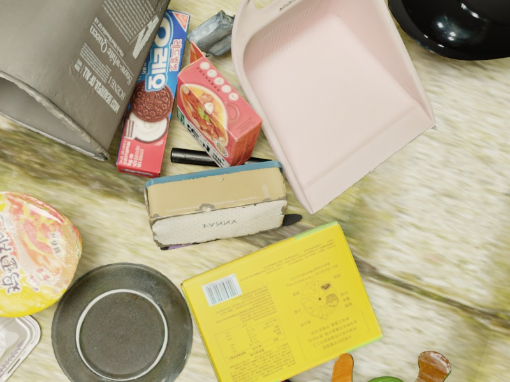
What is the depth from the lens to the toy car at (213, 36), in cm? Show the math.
Edges: (187, 36), (230, 36)
Physical size across the line of sight ≈ 5.3 cm
Size in the image = 230 − 187 = 43 px
Focal length ≈ 580 px
Depth = focal length × physical size / size in the image = 580 × 5.3 / 43 = 71.5 cm
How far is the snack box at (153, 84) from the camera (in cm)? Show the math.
Edges: (169, 10), (137, 174)
Physical size across the line of sight ≈ 21.0 cm
Size in the image = √((169 − 137)² + (174 − 10)²) = 167 px
Depth = focal length × physical size / size in the image = 580 × 21.0 / 167 = 72.9 cm
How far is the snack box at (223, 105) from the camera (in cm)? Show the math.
Edges: (188, 41), (240, 165)
Physical size across the line of sight ≈ 16.0 cm
Size in the image = √((240 − 188)² + (165 − 41)²) = 134 px
Depth = focal length × physical size / size in the image = 580 × 16.0 / 134 = 69.3 cm
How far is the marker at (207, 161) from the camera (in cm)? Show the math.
Edges: (171, 148), (270, 160)
Physical size across the line of sight ≈ 12.9 cm
Size in the image = √((270 − 171)² + (160 − 148)²) = 100 px
Depth = focal length × physical size / size in the image = 580 × 12.9 / 100 = 74.8 cm
